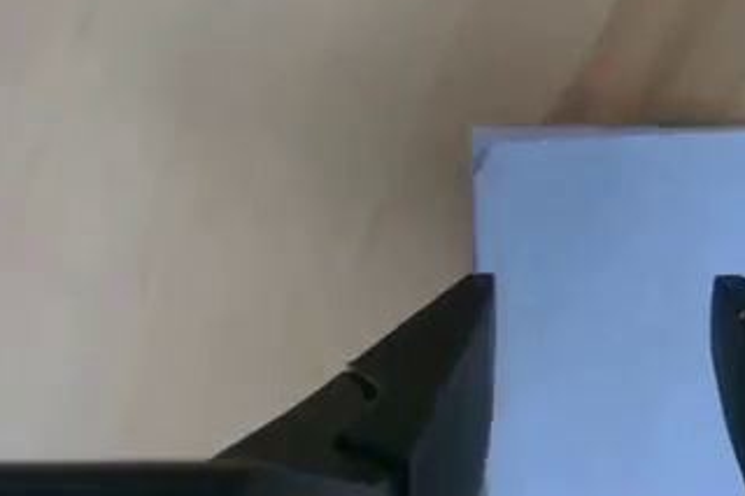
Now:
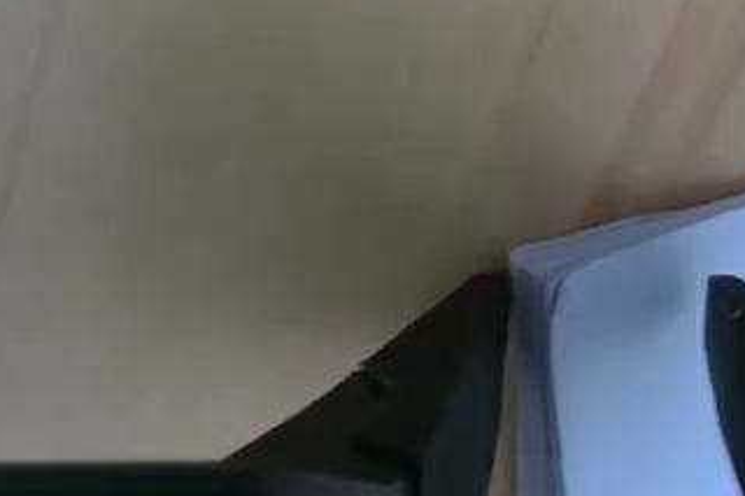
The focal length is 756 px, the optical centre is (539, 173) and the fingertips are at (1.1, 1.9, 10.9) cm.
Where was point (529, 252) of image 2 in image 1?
[496, 133]
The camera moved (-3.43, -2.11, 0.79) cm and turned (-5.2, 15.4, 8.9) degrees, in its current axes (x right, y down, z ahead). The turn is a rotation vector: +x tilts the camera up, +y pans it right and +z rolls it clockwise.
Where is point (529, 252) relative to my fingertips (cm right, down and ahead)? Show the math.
In image 1: (496, 133)
Lens distortion: small
Corrected for the turn = (496, 133) rotated by (5.2, -15.4, -8.9) degrees = (271, 84)
Parallax in x = 271 − 529 = -258 px
Pixels from centre = 271 − 539 = -268 px
Depth = (focal length × move right − pixels from centre × move ahead) ÷ parallax = (756 × (-3.43) − (-268) × 0.79) ÷ (-258) = (-2593.08 − (-211.72)) ÷ (-258) = -2381.36 ÷ (-258) = 9.2 cm
Right of the camera = (x − centre x) × depth ÷ focal length = (529 − 539) × 9.2 ÷ 756 = -0.1 cm
Down from the camera = (y − centre y) × depth ÷ focal length = (252 − 173) × 9.2 ÷ 756 = 1.0 cm
Offset = (right, down, depth) − fingertips = (-0.1, 1.0, 9.2) − (1.1, 1.9, 10.9) = (-1.2, -0.9, -1.7) cm
Would closing now pinch that exact spot? maybe
